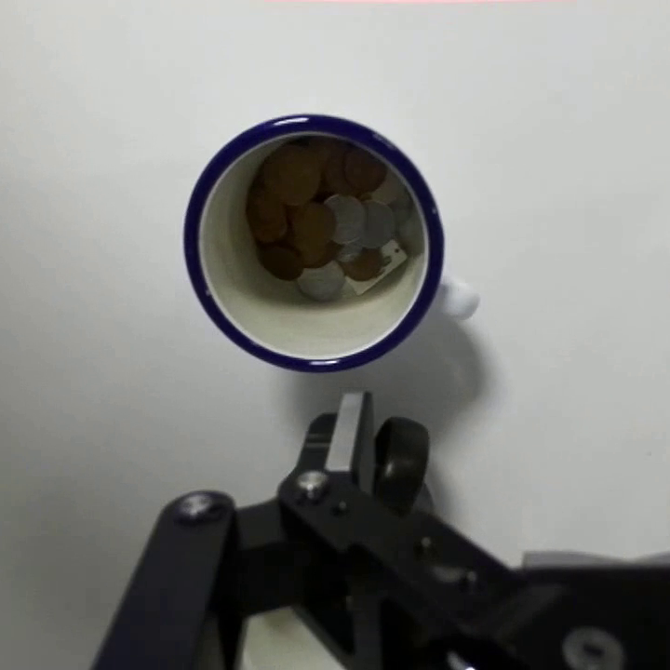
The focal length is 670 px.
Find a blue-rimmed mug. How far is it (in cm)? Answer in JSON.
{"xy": [310, 336], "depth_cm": 27.6}
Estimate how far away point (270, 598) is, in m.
0.113
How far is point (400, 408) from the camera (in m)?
0.348
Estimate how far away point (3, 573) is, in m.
0.353
